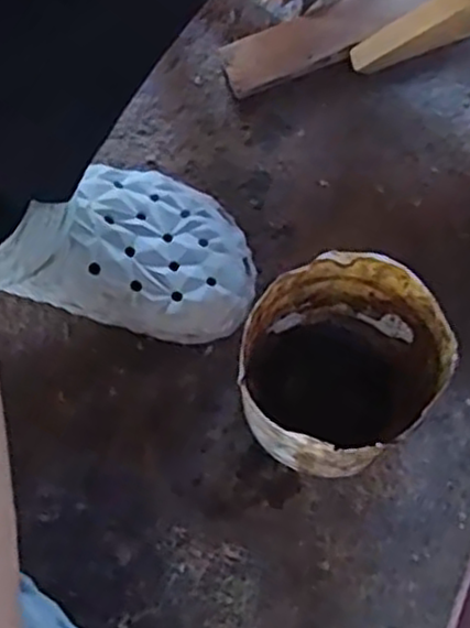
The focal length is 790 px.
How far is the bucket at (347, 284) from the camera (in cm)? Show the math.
Endpoints: (346, 251), (346, 477)
Actual size ≈ 14.4 cm
Apparent size = 477 − 251 = 226 px
Depth = focal length × actual size ÷ apparent size = 790 × 14.4 ÷ 226 = 50.3 cm
